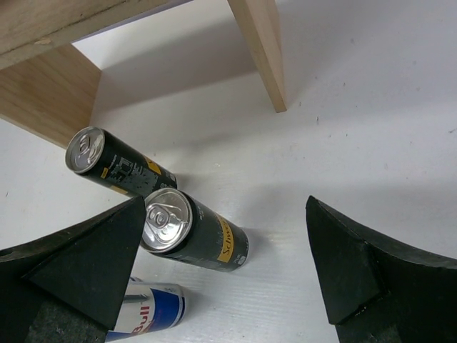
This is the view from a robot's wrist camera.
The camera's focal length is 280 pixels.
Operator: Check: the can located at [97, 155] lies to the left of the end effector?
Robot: yes
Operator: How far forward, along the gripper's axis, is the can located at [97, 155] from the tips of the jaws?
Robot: 11.1 cm ahead.
